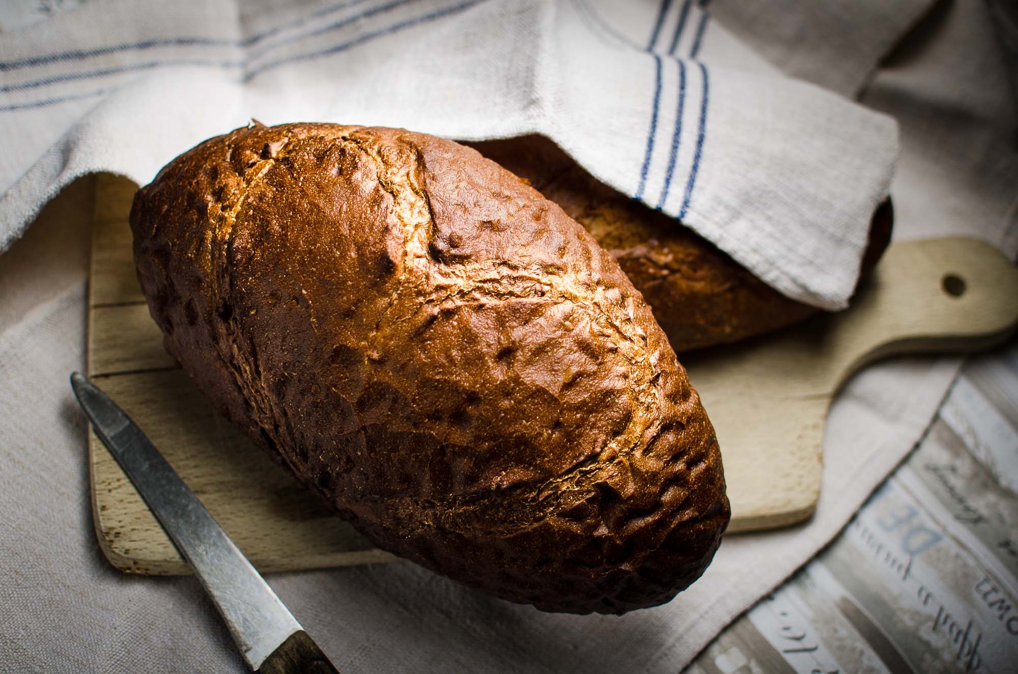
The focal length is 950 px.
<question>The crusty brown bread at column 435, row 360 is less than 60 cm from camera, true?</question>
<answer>Yes.</answer>
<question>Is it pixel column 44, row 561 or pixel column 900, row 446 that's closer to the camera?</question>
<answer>Pixel column 44, row 561.</answer>
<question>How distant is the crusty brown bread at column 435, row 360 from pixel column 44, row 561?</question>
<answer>20.8 cm.</answer>
